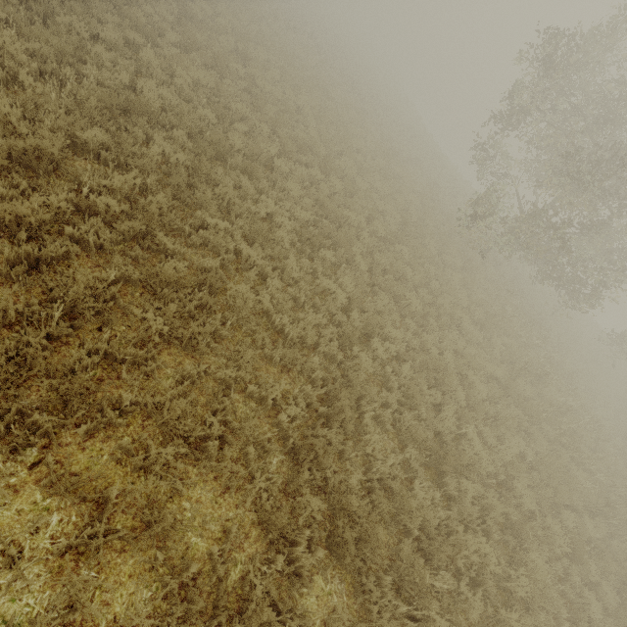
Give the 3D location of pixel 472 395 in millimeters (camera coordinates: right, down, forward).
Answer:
(4360, 2240, 8586)

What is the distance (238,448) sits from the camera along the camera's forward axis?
4.51m

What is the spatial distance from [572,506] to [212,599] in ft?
33.3

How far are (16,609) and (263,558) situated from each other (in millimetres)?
2358

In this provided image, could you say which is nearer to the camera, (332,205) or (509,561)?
(509,561)

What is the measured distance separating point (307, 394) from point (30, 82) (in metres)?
7.28

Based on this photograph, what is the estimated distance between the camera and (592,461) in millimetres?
10133

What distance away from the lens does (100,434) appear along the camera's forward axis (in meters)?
3.69

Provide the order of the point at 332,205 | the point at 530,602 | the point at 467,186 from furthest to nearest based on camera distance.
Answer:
the point at 467,186 > the point at 332,205 > the point at 530,602

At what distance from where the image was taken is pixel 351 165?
42.8 feet

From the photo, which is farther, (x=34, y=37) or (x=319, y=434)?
(x=34, y=37)

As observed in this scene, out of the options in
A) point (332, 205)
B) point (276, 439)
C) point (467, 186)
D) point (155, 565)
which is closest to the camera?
point (155, 565)

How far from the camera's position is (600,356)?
22031 millimetres

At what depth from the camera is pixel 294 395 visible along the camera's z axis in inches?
212

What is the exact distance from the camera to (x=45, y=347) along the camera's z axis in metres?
3.69

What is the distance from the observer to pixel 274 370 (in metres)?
5.66

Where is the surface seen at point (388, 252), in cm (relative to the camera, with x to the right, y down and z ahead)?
(255, -208, 1067)

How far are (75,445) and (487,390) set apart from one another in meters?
9.68

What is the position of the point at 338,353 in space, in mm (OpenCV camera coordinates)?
(512, 813, 6422)

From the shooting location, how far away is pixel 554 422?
10.8 m

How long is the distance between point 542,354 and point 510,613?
11.8m

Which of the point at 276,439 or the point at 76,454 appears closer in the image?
the point at 76,454
